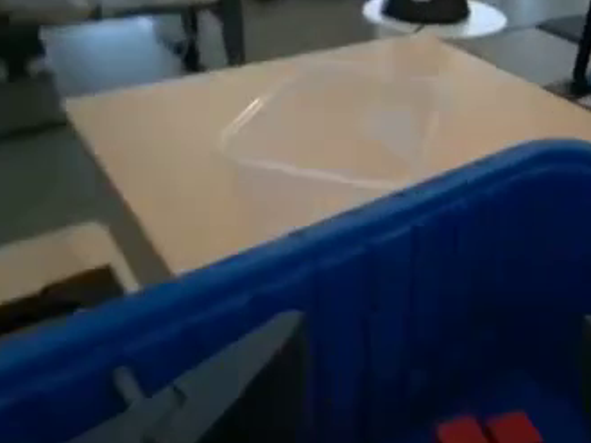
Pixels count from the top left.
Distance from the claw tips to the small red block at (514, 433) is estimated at 12.6 in.
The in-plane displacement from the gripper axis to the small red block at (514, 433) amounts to 3.0 in to the right and 8.3 in down.
